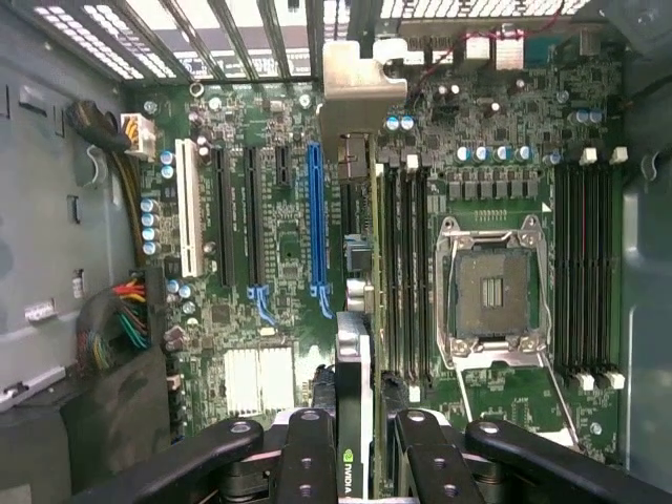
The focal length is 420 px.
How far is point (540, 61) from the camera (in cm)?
26.6
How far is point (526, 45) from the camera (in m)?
0.26
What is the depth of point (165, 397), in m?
0.25
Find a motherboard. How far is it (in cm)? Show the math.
Position in the image: (484, 204)
Endpoints: (146, 242), (618, 251)
Apparent size = sqrt((618 - 146)^2 + (251 - 242)^2) = 472 px
Actual size ≈ 31.4 cm
Depth = focal length * actual size / apparent size = 420 * 31.4 / 472 = 27.9 cm
